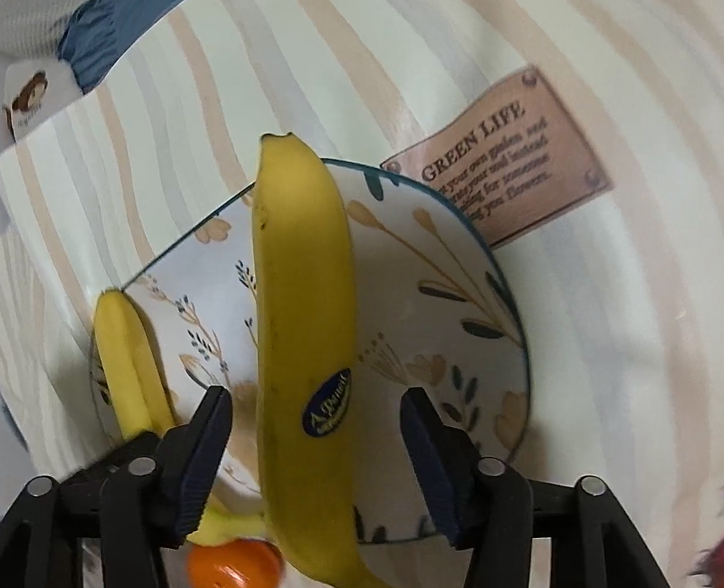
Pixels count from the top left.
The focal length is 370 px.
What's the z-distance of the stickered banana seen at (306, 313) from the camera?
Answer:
10.9 cm
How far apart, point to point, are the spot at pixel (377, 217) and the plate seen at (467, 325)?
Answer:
5.1 cm
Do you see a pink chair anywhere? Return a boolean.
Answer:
false
